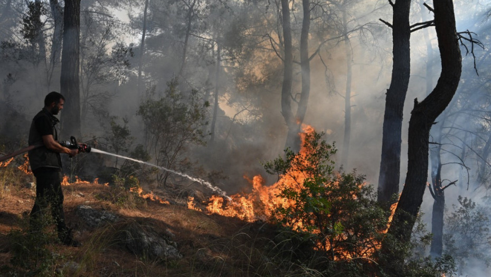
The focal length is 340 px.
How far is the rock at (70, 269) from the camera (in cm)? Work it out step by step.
Edges: (56, 267), (82, 267)
True span ≈ 26.5 cm
Apparent span = 82 - 56 = 26 px
Depth = focal length · true span / apparent span = 340 · 26.5 / 26 = 346.5 cm
